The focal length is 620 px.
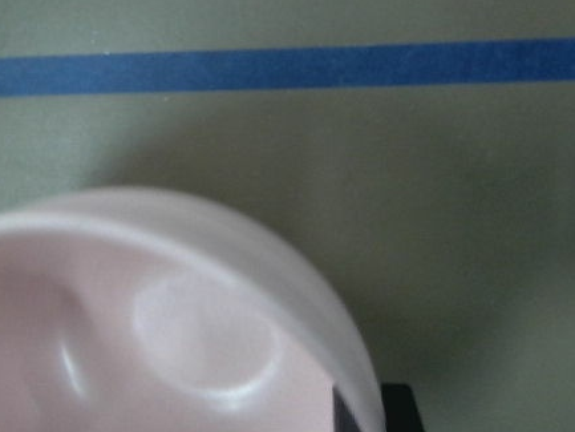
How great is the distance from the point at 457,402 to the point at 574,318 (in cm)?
4.2

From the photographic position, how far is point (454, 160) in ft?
0.498

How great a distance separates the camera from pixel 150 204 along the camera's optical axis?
14.9 cm

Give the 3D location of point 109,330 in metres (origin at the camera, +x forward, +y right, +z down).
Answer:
(0.182, -0.051, 0.033)

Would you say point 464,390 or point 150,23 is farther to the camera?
point 464,390

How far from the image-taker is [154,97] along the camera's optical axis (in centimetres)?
15.8

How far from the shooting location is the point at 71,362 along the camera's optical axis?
0.591 ft

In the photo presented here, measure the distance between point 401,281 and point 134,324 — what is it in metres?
0.078

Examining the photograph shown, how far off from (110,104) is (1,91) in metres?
0.029

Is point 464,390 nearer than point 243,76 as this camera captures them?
No

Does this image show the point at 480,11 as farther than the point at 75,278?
No

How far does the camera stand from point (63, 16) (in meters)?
0.153

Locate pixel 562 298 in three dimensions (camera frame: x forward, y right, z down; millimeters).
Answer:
(162, 74, 22)

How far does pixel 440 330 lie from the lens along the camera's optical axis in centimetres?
17.2

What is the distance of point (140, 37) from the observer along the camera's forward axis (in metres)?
0.152

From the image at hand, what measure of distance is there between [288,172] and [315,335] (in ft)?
0.166

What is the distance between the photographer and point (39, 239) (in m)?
0.158

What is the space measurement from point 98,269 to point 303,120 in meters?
0.070

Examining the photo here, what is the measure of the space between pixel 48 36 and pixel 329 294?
9.6cm

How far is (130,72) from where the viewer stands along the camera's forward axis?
0.156 m

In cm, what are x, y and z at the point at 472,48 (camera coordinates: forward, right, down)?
(14.1, 4.3, -3.9)
